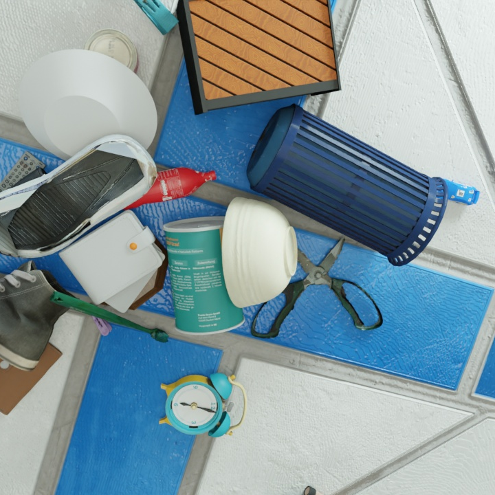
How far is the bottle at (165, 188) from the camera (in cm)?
87.1
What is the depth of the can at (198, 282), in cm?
87.5
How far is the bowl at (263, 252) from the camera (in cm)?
85.0
